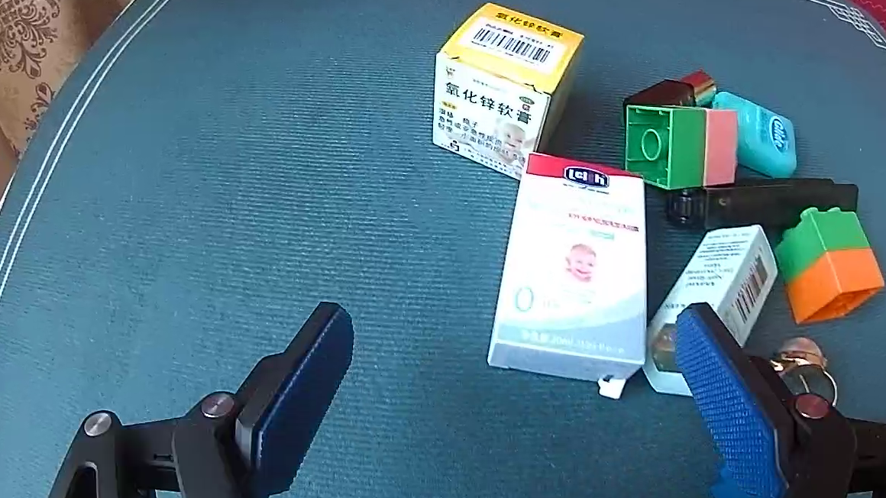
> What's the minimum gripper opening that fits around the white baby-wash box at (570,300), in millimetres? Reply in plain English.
The true width of the white baby-wash box at (570,300) is 45 millimetres.
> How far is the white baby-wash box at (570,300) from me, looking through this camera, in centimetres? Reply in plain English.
The distance between the lens and the white baby-wash box at (570,300) is 13.7 centimetres.
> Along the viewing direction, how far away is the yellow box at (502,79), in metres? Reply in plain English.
From where the picture was taken, the yellow box at (502,79) is about 0.160 metres away.
